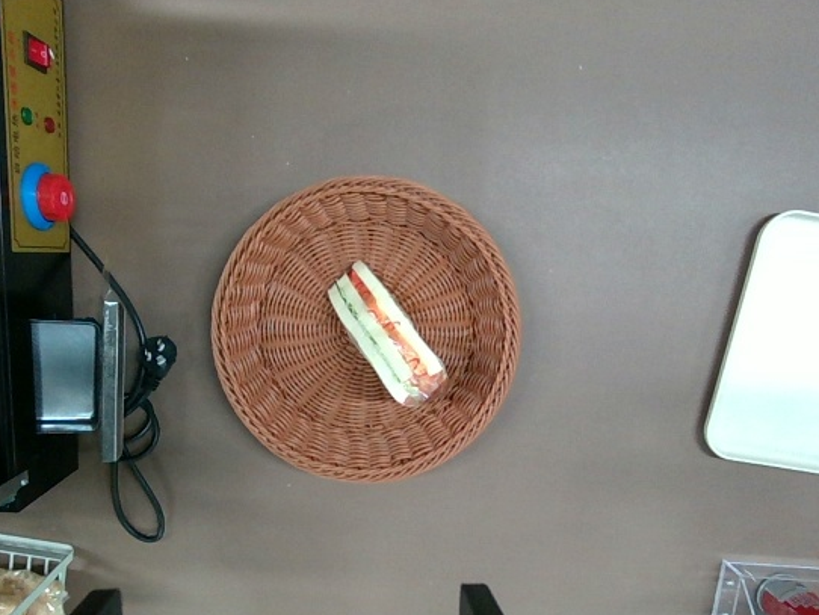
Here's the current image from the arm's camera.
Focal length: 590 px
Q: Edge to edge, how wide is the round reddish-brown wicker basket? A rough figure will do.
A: About 11 in, judging by the image.
